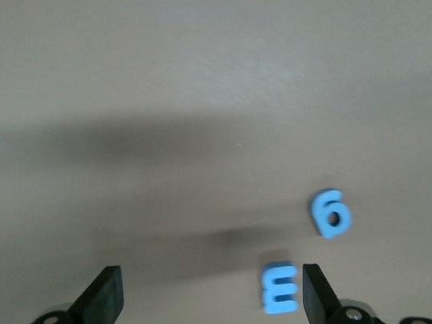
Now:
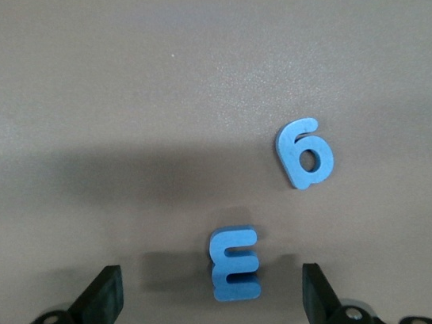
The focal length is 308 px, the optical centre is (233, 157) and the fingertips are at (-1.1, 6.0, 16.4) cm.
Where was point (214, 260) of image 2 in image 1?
[264, 287]
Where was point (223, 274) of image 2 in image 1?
[271, 296]
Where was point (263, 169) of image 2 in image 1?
[300, 223]
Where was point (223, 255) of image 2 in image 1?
[272, 283]
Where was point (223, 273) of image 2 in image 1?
[270, 295]
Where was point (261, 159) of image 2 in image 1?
[299, 215]
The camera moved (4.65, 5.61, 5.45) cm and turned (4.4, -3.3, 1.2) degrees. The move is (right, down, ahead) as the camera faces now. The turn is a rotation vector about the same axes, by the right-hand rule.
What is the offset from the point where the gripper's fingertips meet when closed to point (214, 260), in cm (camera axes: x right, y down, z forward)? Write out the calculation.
Same point in image 1: (264, 287)
Lens distortion: small
With the camera's turn undone = (264, 287) rotated by (-4.4, 3.3, -1.2) degrees = (287, 316)
Disparity in x = 287 - 214 = 73 px
Pixels from centre = 287 - 233 = 54 px
Depth = (focal length * move right - pixels from centre * move ahead) / disparity = (308 * 4.65 - 54 * 5.45) / 73 = (1432.2 - 294.3) / 73 = 1137.9 / 73 = 15.6 cm
Right of the camera = (x - centre x) * depth / focal length = (214 - 233) * 15.6 / 308 = -1.0 cm
Down from the camera = (y - centre y) * depth / focal length = (260 - 157) * 15.6 / 308 = 5.2 cm
Offset = (right, down, depth) - fingertips = (-1.0, 5.2, 15.6) - (-1.1, 6.0, 16.4) = (0.1, -0.8, -0.8) cm
Would the fingertips close on that exact spot? yes
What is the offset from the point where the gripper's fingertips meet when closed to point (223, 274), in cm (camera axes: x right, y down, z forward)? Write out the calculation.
Same point in image 1: (271, 296)
Lens distortion: small
With the camera's turn undone = (271, 296) rotated by (-4.4, 3.3, -1.2) degrees = (294, 326)
Disparity in x = 294 - 223 = 71 px
Pixels from centre = 294 - 233 = 61 px
Depth = (focal length * move right - pixels from centre * move ahead) / disparity = (308 * 4.65 - 61 * 5.45) / 71 = (1432.2 - 332.45) / 71 = 1099.75 / 71 = 15.5 cm
Right of the camera = (x - centre x) * depth / focal length = (223 - 233) * 15.5 / 308 = -0.5 cm
Down from the camera = (y - centre y) * depth / focal length = (274 - 157) * 15.5 / 308 = 5.9 cm
Offset = (right, down, depth) - fingertips = (-0.5, 5.9, 15.5) - (-1.1, 6.0, 16.4) = (0.6, -0.1, -0.9) cm
Would the fingertips close on that exact spot? yes
